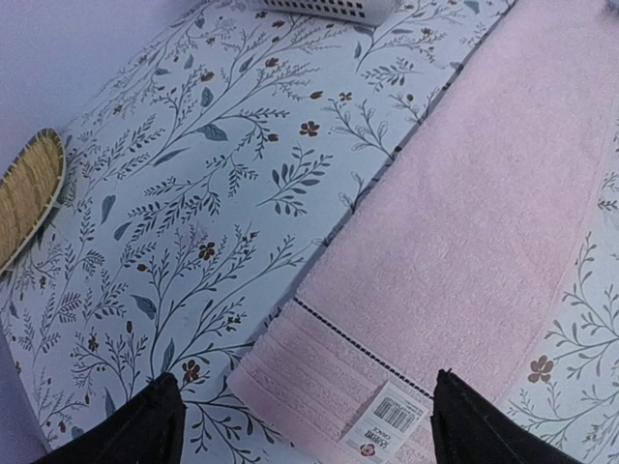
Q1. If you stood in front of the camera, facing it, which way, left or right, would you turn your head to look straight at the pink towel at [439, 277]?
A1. Left.

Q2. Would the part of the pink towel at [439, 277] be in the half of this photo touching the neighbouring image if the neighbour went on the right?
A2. Yes.

